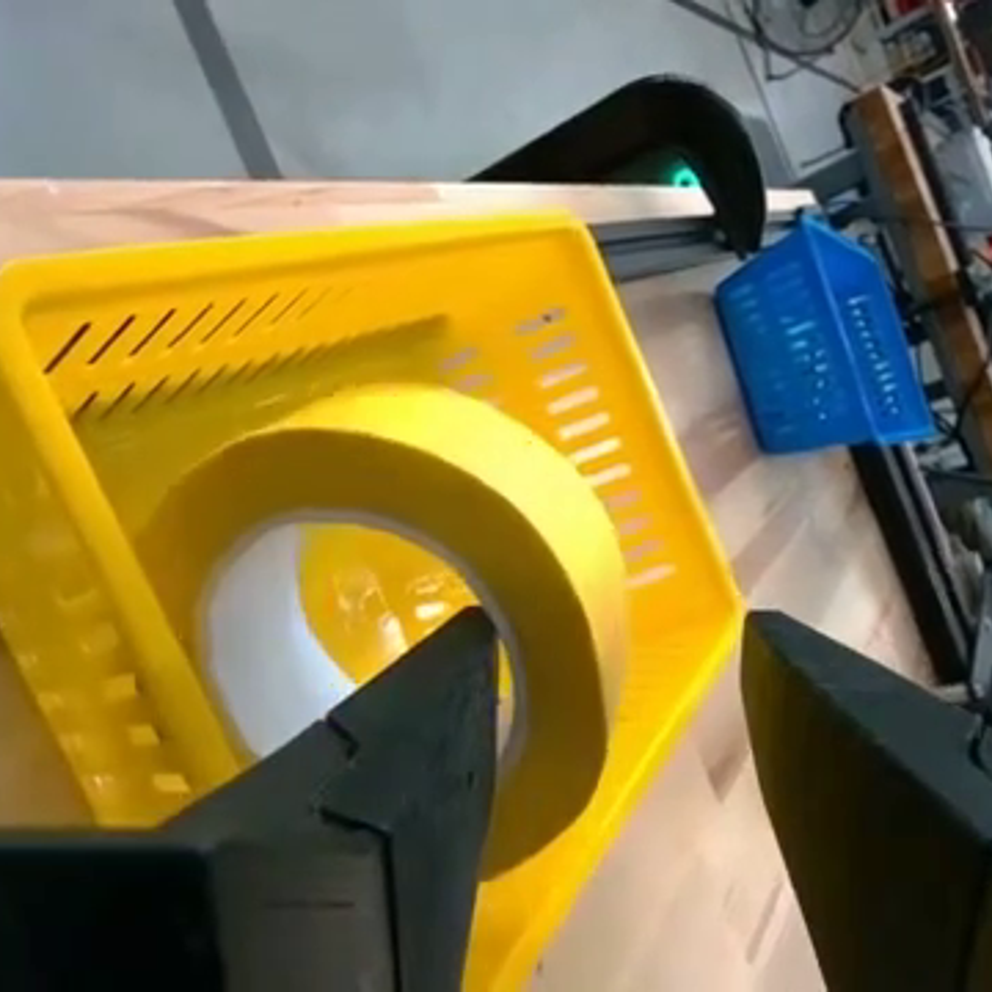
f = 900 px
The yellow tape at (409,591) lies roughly 104 millimeters from the fingertips.
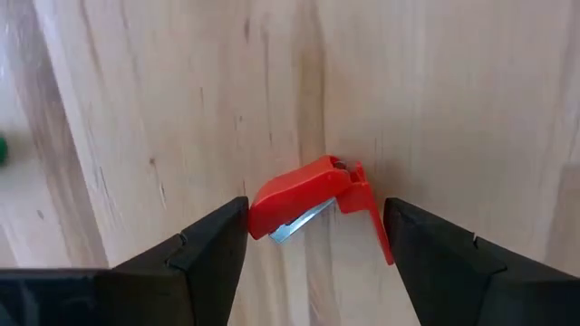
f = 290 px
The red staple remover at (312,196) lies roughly 17 millimeters from the fingertips.
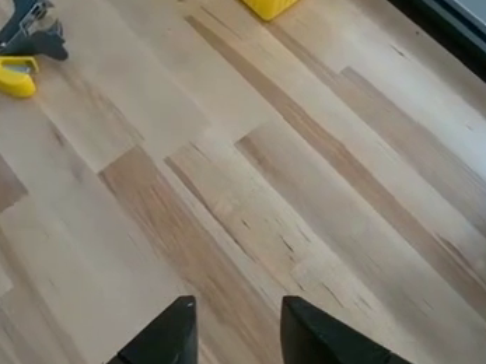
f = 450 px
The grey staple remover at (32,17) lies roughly 334 millimeters from the fingertips.
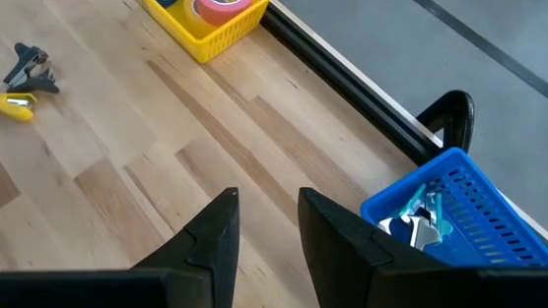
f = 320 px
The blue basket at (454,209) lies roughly 271 millimeters from the fingertips.
